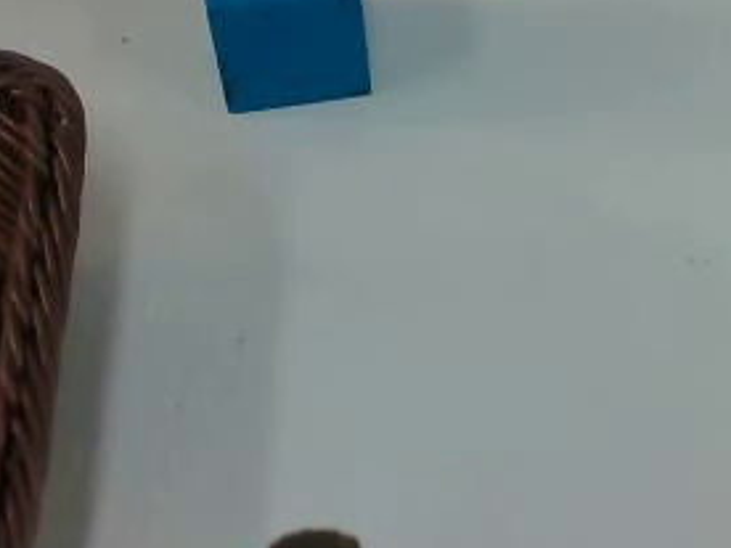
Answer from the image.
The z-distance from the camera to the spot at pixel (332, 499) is 44 cm.
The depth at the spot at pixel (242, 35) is 51 cm.
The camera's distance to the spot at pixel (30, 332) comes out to 41 cm.
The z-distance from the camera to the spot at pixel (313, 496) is 45 cm.
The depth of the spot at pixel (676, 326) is 47 cm.
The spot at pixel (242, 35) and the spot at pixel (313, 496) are 15 cm apart.
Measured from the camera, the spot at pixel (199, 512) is 45 cm away.
